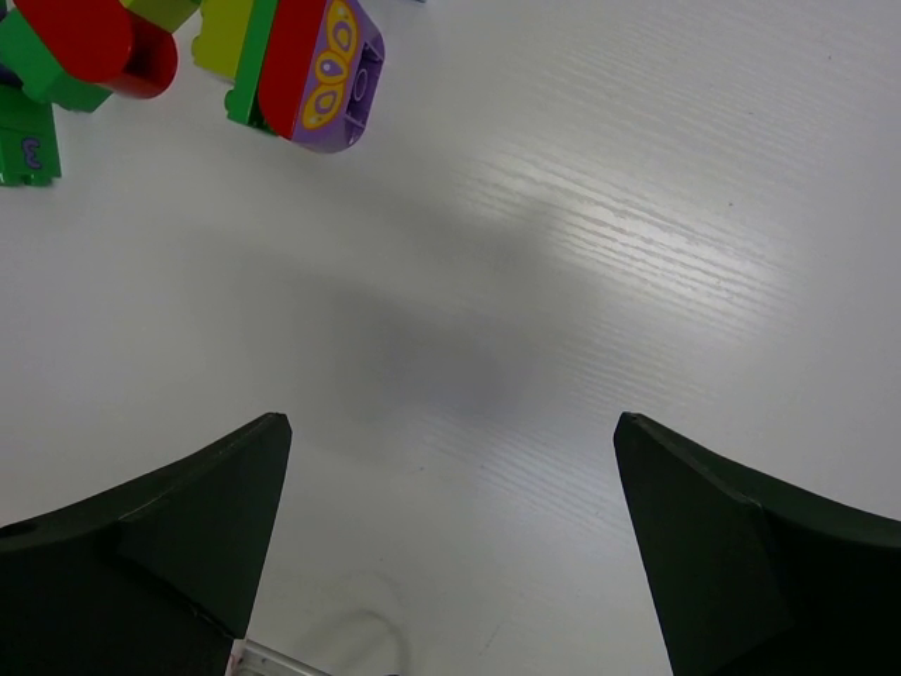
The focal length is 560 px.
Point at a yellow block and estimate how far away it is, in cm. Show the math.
Position in the image: (217, 48)
Edges: (202, 30), (242, 40)
Size in the image = √((242 - 202)² + (40 - 30)²) = 41 px
Real size ≈ 1.7 cm
Distance from the camera = focal length × real size / size in the image = 560 × 1.7 / 41 = 23.2 cm
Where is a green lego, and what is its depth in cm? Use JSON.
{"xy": [26, 57], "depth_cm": 23.4}
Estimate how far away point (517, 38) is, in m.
0.237
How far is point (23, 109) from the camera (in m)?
0.253
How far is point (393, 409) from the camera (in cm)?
27.8
